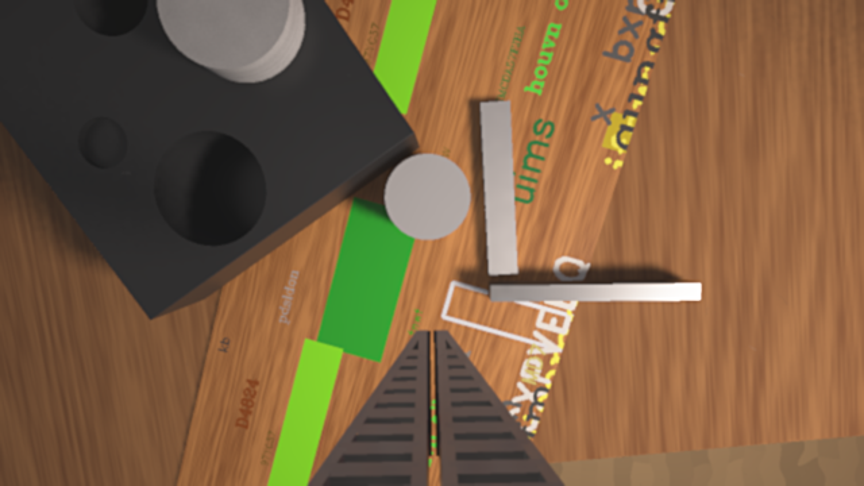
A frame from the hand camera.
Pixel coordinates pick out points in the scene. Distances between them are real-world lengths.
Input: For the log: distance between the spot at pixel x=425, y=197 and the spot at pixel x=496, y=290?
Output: 7 centimetres.
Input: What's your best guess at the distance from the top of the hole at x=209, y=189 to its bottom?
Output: 4 centimetres.
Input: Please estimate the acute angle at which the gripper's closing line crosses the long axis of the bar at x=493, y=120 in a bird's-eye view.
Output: 87 degrees.
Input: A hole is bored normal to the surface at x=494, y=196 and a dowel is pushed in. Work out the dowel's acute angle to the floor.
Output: 90 degrees.
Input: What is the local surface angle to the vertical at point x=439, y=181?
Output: 90 degrees.
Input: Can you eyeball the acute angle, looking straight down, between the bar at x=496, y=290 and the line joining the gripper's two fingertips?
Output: 0 degrees.
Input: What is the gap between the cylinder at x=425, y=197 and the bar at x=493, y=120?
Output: 1 centimetre.
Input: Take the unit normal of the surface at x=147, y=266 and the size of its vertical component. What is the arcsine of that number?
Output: 90 degrees.
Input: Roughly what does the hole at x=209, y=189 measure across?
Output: 5 centimetres.
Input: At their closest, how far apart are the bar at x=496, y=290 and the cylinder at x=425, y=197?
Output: 4 centimetres.
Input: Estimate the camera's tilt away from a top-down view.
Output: 5 degrees.
